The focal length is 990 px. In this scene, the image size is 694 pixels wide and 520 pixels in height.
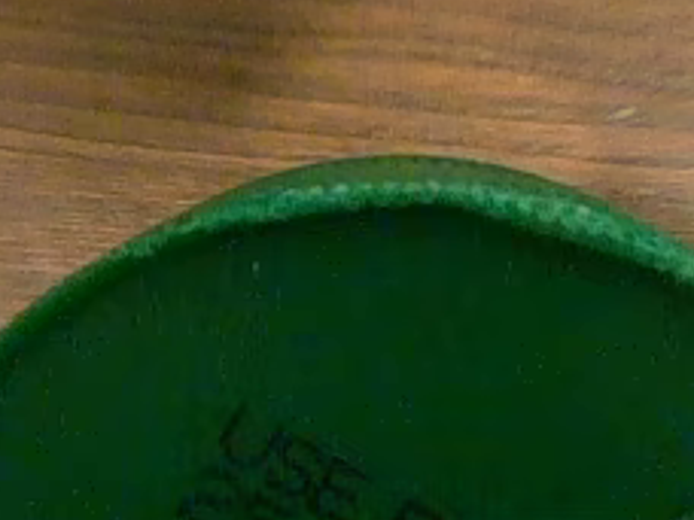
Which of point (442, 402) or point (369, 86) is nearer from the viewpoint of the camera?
point (442, 402)

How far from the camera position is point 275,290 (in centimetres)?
6.5

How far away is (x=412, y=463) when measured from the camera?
6.3 centimetres

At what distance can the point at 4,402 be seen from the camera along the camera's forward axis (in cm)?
6.7

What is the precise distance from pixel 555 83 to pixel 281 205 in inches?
5.22

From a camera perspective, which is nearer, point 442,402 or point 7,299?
point 442,402

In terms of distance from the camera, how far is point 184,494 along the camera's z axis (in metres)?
0.06

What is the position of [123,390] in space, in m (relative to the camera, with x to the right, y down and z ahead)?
(-0.014, 0.008, 0.066)

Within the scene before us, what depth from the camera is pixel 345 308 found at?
0.212ft

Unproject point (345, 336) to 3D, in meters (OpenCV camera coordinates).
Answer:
(0.000, 0.005, 0.064)

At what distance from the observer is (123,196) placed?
198 mm

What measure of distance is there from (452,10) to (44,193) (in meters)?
0.09

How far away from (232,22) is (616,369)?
0.461 ft

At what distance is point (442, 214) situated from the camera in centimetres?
6.5

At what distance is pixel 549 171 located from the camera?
7.52 inches

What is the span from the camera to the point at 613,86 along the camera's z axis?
186 mm

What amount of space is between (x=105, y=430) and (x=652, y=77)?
0.15 m

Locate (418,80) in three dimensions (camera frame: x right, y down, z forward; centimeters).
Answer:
(1.4, -3.5, 18.8)
